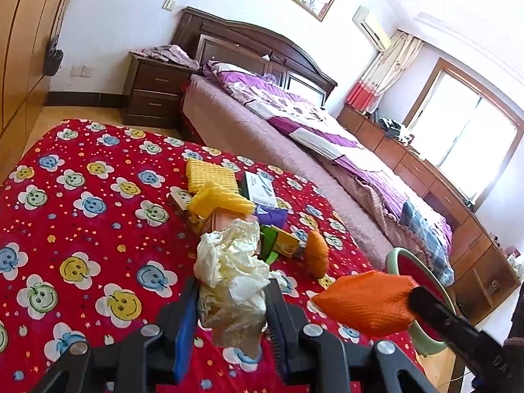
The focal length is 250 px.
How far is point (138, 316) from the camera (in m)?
0.18
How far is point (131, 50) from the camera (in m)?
1.41
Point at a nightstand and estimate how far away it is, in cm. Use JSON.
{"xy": [152, 93], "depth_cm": 148.7}
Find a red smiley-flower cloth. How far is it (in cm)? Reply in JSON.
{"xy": [79, 250], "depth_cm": 19.5}
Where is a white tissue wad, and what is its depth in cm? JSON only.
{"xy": [232, 275], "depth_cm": 10.2}
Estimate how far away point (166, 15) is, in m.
1.32
